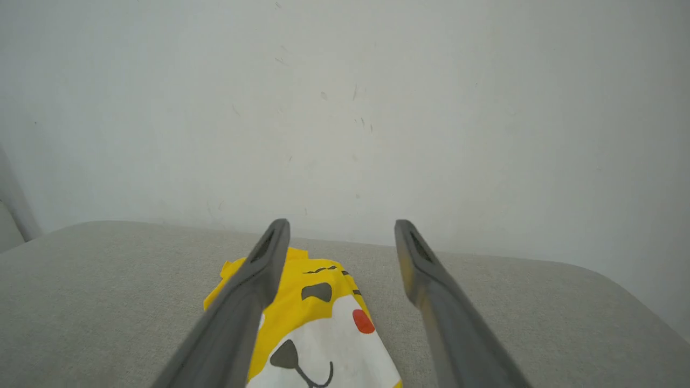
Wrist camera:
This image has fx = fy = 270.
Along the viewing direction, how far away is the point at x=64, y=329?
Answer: 10.6 inches
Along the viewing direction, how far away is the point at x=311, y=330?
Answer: 7.5 inches
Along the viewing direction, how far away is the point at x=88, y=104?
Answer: 25.6 inches
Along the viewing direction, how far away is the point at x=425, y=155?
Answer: 21.1 inches
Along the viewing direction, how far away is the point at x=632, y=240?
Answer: 20.4 inches
